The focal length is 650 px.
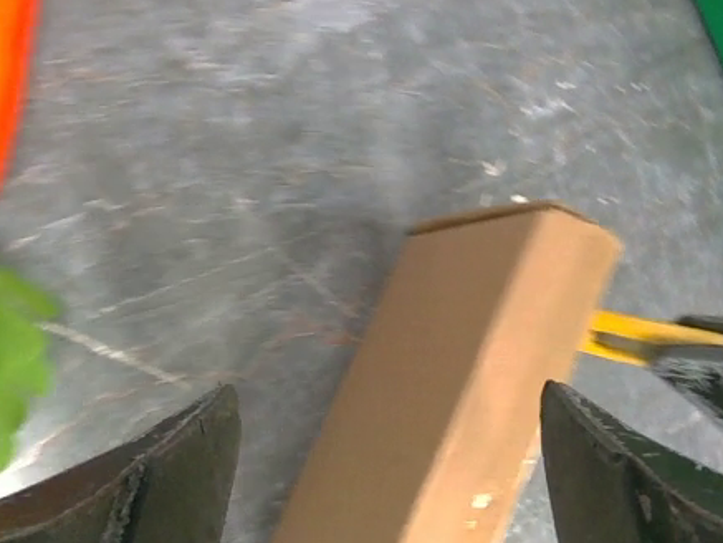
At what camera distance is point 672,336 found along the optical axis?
0.239 metres

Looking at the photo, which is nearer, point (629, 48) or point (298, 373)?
point (298, 373)

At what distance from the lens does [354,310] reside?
0.337 meters

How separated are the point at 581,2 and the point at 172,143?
257 millimetres

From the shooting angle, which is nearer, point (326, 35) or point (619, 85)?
point (326, 35)

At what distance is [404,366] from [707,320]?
120 mm

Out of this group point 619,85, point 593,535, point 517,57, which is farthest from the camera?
point 619,85

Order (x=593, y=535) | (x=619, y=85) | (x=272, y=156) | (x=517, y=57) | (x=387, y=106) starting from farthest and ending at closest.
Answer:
1. (x=619, y=85)
2. (x=517, y=57)
3. (x=387, y=106)
4. (x=272, y=156)
5. (x=593, y=535)

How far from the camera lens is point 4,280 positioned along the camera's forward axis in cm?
24.5

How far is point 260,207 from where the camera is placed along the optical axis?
1.039ft

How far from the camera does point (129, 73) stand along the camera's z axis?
293 mm

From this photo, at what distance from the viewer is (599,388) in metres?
0.406

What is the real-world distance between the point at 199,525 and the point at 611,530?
7.2 centimetres

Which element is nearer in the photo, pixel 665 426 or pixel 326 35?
pixel 326 35

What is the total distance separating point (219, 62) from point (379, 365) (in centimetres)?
15.7

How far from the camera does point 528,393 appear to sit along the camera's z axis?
0.718 feet

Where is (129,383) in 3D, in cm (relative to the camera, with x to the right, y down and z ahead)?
(-10.4, 5.0, 29.4)

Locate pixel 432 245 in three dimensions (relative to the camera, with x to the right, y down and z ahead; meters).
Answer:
(0.034, -0.012, 0.305)

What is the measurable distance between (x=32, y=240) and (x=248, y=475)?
14.4 cm

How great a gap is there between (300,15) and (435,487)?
0.231m

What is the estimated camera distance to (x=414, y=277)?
30.9 cm

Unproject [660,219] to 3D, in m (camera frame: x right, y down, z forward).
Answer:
(0.199, -0.035, 0.423)

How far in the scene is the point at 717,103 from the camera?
1.451ft
